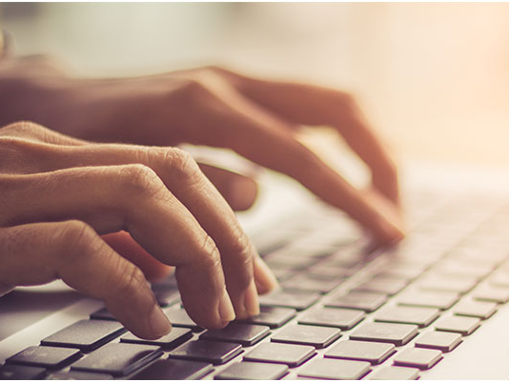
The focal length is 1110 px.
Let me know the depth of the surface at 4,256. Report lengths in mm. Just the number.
206

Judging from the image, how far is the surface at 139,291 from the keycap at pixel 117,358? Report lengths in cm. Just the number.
1.3

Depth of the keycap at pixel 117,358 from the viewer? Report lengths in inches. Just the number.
8.1

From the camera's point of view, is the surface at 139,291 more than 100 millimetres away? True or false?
True.

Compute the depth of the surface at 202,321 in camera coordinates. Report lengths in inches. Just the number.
8.7

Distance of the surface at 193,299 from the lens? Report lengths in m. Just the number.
0.218

